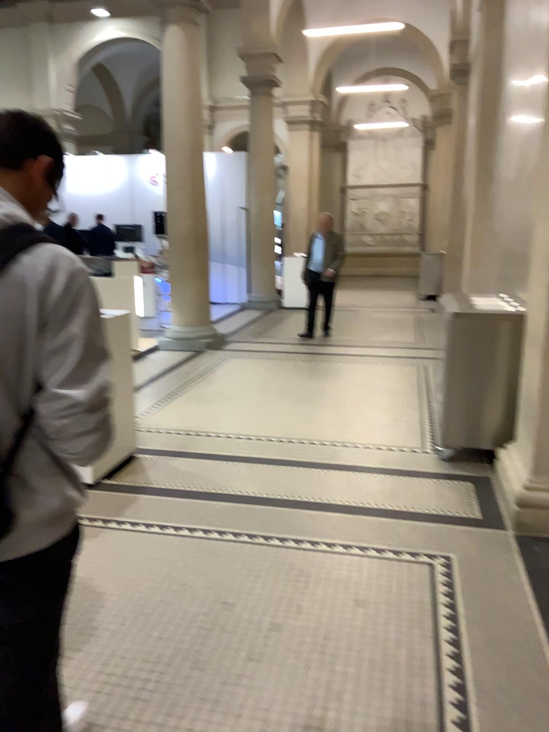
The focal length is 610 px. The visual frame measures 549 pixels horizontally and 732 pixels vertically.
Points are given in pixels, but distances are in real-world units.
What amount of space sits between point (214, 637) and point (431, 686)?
31.6 inches

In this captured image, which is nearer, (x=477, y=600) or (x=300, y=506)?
(x=477, y=600)

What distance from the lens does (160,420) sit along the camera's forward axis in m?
4.94

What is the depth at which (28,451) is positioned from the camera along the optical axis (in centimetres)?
110

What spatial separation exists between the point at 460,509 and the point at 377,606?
1.10 metres

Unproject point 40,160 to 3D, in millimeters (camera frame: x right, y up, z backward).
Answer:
(-466, 403, -1207)

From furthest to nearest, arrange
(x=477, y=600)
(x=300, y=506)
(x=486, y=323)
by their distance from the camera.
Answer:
(x=486, y=323)
(x=300, y=506)
(x=477, y=600)

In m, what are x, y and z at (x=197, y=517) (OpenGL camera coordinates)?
(-0.42, -0.83, -3.30)

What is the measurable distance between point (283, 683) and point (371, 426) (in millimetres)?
2876

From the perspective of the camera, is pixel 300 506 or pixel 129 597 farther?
pixel 300 506

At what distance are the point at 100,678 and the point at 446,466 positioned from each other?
2615mm

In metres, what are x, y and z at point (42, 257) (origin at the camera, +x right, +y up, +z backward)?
(-0.39, 0.18, -1.03)

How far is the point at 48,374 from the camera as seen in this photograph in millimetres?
1007

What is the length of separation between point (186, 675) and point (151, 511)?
131cm

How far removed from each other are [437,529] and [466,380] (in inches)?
43.5

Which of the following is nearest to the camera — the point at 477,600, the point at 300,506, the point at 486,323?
the point at 477,600

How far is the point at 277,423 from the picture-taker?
4.88 meters

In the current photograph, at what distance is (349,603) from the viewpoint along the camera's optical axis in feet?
8.29

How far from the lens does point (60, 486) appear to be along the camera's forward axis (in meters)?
1.15

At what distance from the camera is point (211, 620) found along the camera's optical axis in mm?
2420

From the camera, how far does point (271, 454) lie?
4.25 meters

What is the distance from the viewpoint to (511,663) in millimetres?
2182
